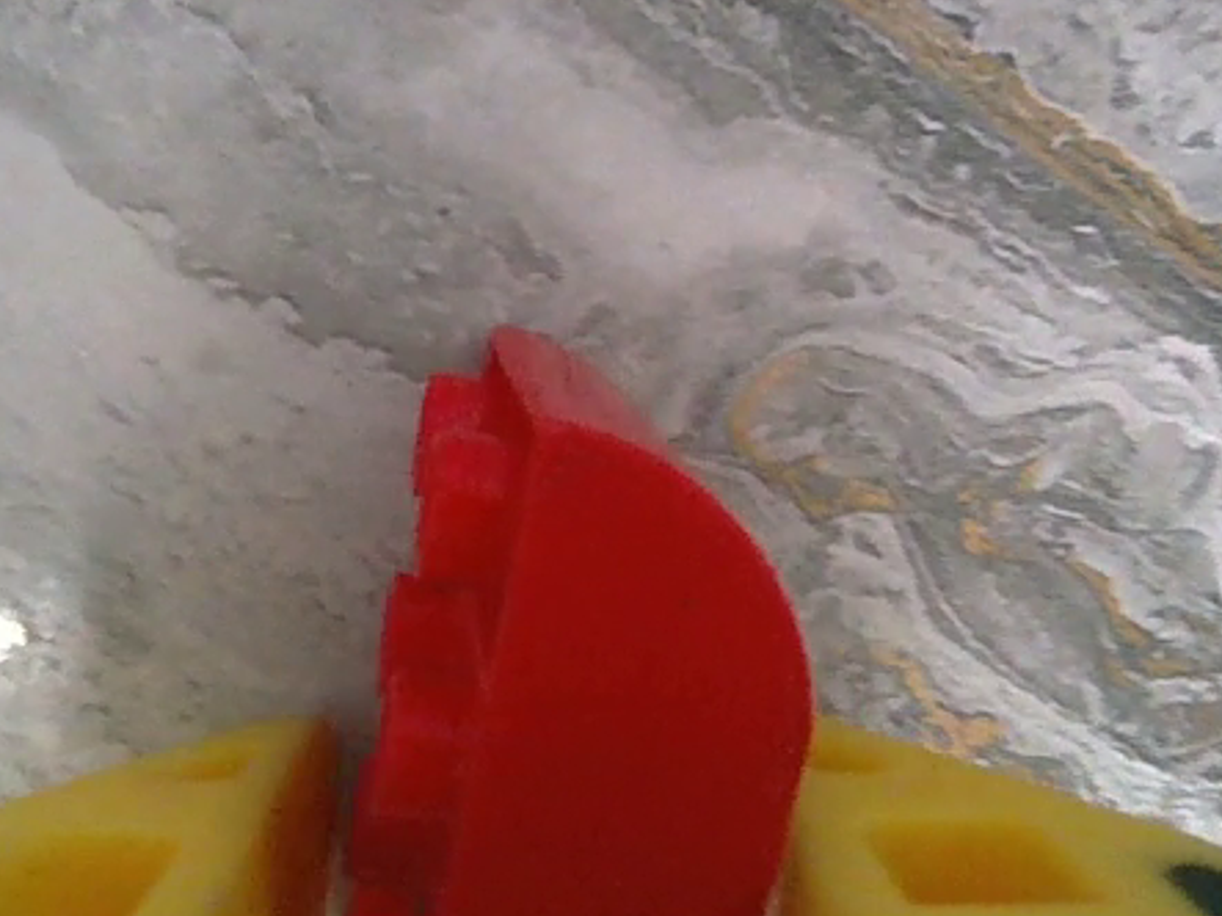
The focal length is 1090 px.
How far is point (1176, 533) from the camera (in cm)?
9.7
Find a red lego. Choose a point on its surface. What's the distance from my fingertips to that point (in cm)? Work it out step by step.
Where the fingertips would meet: pixel (519, 765), depth ≈ 9.3 cm
Red lego: pixel (580, 784), depth ≈ 6.4 cm
Ahead = object depth − fingertip depth = 6.4 − 9.3 = -2.9 cm
Right of the fingertips ≈ 0.3 cm
Down from the fingertips ≈ -1.0 cm
Distance = √(ahead² + right² + down²) = √((-2.9)² + 0.3² + (-1.0)²) = 3.1 cm
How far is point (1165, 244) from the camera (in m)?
0.091
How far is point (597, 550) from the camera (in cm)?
6.2
